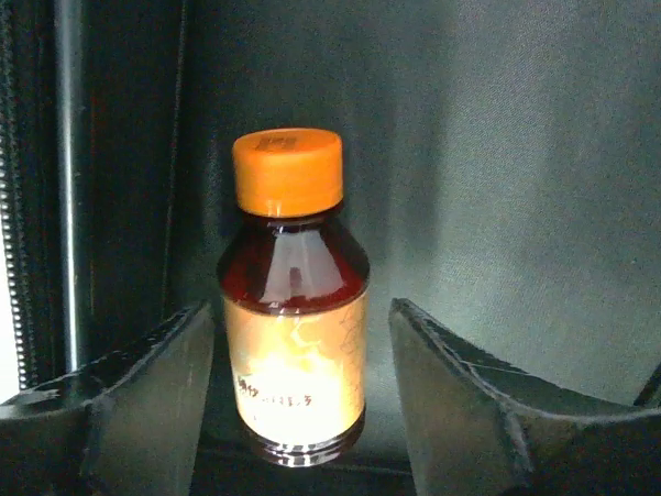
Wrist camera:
Which would the camera see as farther away: the spot at pixel (171, 367) or the spot at pixel (353, 379)?
The spot at pixel (353, 379).
Who's farther from the camera here, the spot at pixel (234, 215) or the spot at pixel (240, 297)?
The spot at pixel (234, 215).
i need the depth for the spot at pixel (226, 261)
133mm.
